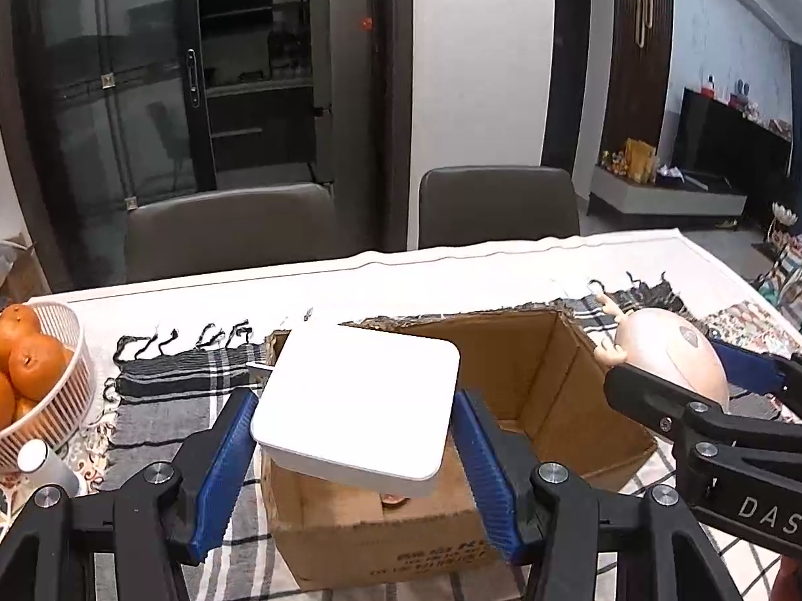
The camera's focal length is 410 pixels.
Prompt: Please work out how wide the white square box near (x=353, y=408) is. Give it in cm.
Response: 5.1 centimetres.

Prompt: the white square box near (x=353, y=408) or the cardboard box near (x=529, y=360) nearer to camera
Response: The white square box.

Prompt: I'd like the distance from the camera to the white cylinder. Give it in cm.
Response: 25.3 centimetres.

